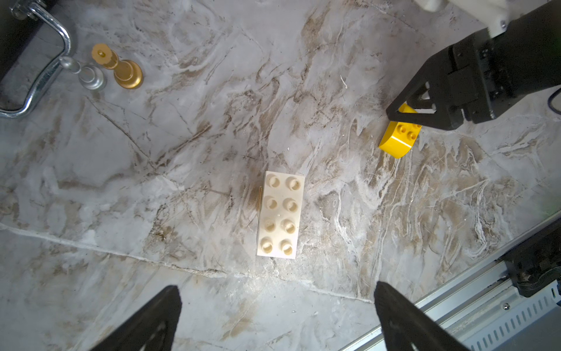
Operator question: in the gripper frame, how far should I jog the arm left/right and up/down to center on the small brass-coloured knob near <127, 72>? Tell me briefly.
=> Move the gripper 161 millimetres left and 91 millimetres up.
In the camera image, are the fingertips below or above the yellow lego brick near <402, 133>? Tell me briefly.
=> The fingertips appear below the yellow lego brick near <402, 133> in the camera image.
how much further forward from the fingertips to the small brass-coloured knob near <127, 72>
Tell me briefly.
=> 177 millimetres ahead.
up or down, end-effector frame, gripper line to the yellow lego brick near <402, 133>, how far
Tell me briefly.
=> Just 28 millimetres up.
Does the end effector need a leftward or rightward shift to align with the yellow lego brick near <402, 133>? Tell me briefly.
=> That's right.
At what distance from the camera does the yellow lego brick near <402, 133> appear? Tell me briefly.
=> It's roughly 248 millimetres from the lens.
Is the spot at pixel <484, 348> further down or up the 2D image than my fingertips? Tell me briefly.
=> In the 2D image, the spot at pixel <484, 348> appears further down.
